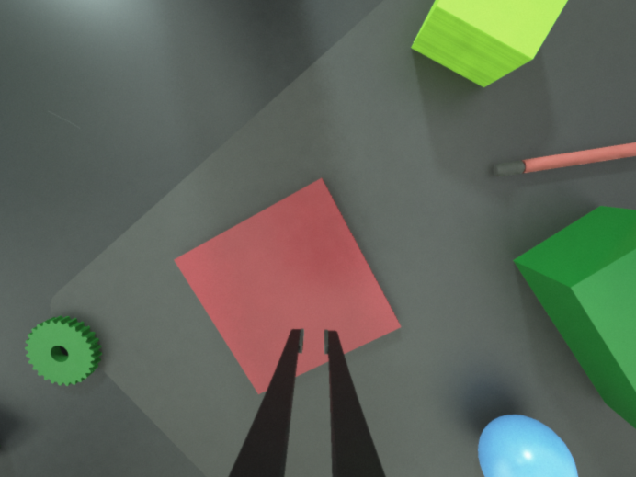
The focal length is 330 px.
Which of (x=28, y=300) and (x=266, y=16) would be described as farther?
(x=28, y=300)

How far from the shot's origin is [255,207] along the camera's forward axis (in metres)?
0.199

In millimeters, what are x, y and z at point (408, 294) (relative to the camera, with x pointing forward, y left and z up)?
(205, -55, -34)

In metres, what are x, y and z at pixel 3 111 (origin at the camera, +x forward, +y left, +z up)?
(0.196, 0.185, 0.075)

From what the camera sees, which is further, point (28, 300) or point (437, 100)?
point (28, 300)

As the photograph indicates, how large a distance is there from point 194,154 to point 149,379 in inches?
5.97

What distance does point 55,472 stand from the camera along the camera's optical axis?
0.796 feet

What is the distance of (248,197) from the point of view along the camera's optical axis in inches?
7.78

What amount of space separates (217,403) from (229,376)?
2.3cm

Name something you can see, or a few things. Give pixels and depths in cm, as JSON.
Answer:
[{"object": "cube", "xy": [488, 30], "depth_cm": 13.6}, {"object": "pen", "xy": [571, 159], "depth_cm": 17.9}, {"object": "tile", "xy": [288, 284], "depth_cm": 19.8}, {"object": "ball", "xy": [525, 455], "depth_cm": 17.8}, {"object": "block", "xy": [600, 301], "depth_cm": 15.0}, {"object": "gear", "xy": [51, 353], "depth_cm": 21.6}]

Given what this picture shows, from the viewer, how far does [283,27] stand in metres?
0.181

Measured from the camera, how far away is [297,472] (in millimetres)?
232

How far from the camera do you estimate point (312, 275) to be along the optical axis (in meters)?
0.196

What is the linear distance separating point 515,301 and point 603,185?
0.265 ft

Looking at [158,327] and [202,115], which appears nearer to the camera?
[202,115]

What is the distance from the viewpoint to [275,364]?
0.208 m

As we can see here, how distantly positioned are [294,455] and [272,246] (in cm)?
14.9

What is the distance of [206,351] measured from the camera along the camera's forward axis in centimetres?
21.8
